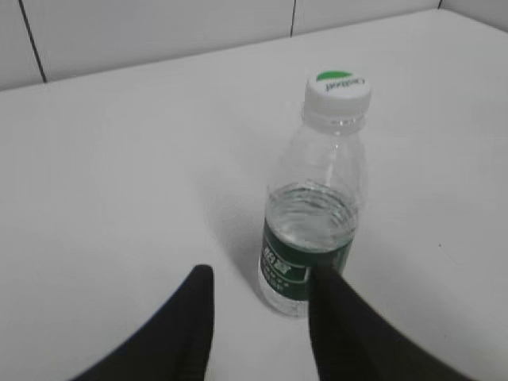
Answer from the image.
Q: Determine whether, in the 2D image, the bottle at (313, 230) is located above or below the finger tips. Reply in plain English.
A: The bottle at (313, 230) appears above the finger tips in the 2D image.
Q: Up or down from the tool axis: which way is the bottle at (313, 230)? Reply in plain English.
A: In the end effector's frame, pointing straight at the bottle at (313, 230) requires the gripper to move down.
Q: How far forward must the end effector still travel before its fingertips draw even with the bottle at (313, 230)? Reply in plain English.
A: Projected onto the approach axis, the distance from the fingertips to the bottle at (313, 230) comes to 10.5cm.
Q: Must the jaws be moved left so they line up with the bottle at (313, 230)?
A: no
